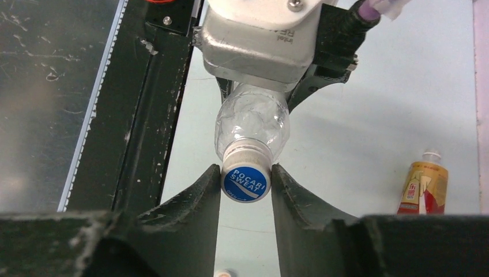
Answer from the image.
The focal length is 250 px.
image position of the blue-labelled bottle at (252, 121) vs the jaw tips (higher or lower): higher
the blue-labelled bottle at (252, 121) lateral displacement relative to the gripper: right by 0.5 cm
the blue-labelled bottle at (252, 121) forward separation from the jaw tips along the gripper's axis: 3.8 cm
